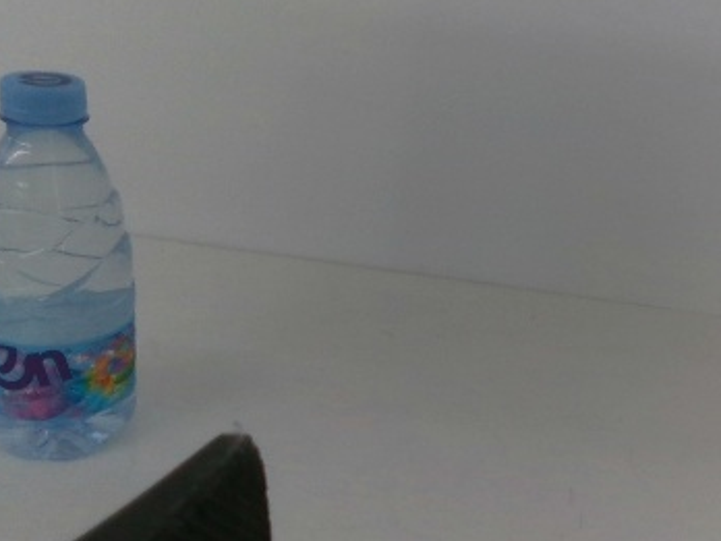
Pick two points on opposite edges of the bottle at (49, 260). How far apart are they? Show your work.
Real size ≈ 16.5 cm
Opposite edges: (45, 72), (54, 458)
Size in pixels = √((54 − 45)² + (458 − 72)²) = 386 px
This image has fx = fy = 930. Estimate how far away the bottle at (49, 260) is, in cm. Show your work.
Depth = focal length × real size ÷ size in pixels = 930 × 16.5 ÷ 386 = 39.8 cm
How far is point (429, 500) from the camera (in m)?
0.43
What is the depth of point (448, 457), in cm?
46.8
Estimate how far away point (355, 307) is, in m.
0.60
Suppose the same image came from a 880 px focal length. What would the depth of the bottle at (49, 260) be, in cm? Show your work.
Depth = focal length × real size ÷ size in pixels = 880 × 16.5 ÷ 386 = 37.6 cm
